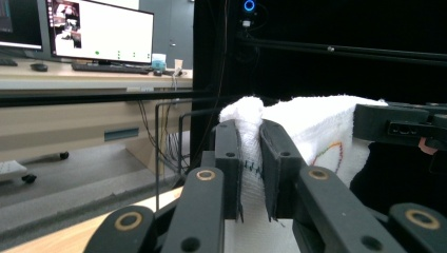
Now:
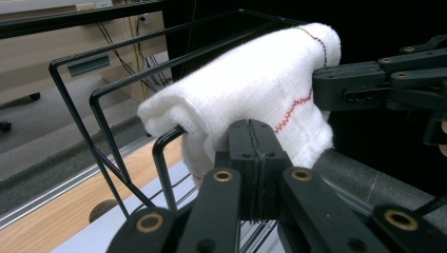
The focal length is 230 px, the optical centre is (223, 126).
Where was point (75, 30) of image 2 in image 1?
[120, 105]
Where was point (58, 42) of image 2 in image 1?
[104, 113]
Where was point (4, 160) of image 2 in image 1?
[18, 210]
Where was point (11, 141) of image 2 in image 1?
[30, 193]
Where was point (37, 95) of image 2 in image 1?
[65, 155]
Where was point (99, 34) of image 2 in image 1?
[137, 110]
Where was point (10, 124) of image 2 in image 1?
[35, 177]
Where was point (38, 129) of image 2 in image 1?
[57, 184]
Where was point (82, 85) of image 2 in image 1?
[106, 152]
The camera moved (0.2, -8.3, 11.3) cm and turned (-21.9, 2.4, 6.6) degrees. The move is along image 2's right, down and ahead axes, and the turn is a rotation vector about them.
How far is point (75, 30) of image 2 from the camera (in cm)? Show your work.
Same point in image 1: (120, 105)
Lens distortion: small
Corrected for the turn = (120, 105) rotated by (21.9, -2.4, -6.6) degrees = (89, 22)
Disparity in x = 89 - 75 = 14 px
Pixels from centre = 89 - 223 = -134 px
Depth = (focal length * move right - pixels from centre * move ahead) / disparity = (230 * 0.2 - (-134) * 11.3) / 14 = (46 - (-1514.2)) / 14 = 1560.2 / 14 = 111.4 cm
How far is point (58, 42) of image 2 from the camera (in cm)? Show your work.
Same point in image 1: (104, 113)
Lens distortion: small
Corrected for the turn = (104, 113) rotated by (21.9, -2.4, -6.6) degrees = (74, 34)
Disparity in x = 74 - 58 = 16 px
Pixels from centre = 74 - 223 = -149 px
Depth = (focal length * move right - pixels from centre * move ahead) / disparity = (230 * 0.2 - (-149) * 11.3) / 16 = (46 - (-1683.7)) / 16 = 1729.7 / 16 = 108.1 cm
